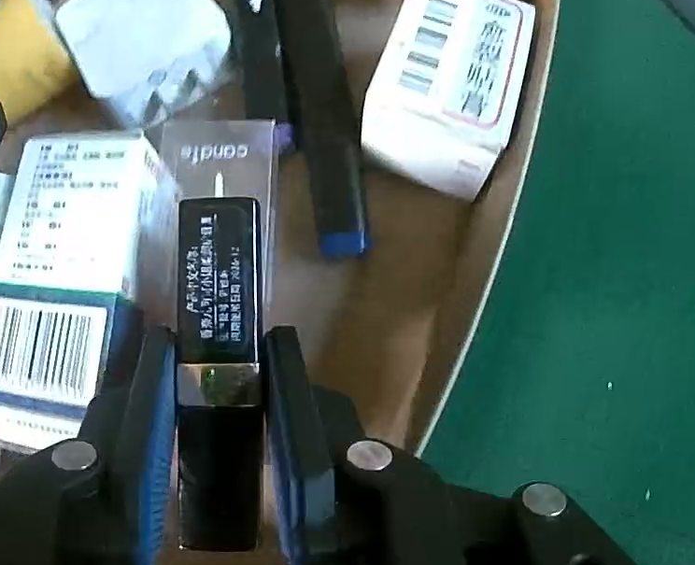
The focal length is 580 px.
For the white charger seen at (x=144, y=39) versus the point at (x=201, y=208), closer to the camera is the point at (x=201, y=208).
The distance between the lens and the green felt table seen at (x=667, y=385) is 13 centimeters.
Of the point at (x=321, y=300) and the cardboard box seen at (x=489, y=245), the more remote from the camera is the point at (x=321, y=300).
The small black lipstick-like box seen at (x=216, y=282) lies at roughly 11 centimeters from the camera.
The distance from the white charger seen at (x=144, y=39) to the small black lipstick-like box seen at (x=216, y=282) is 8 centimeters.
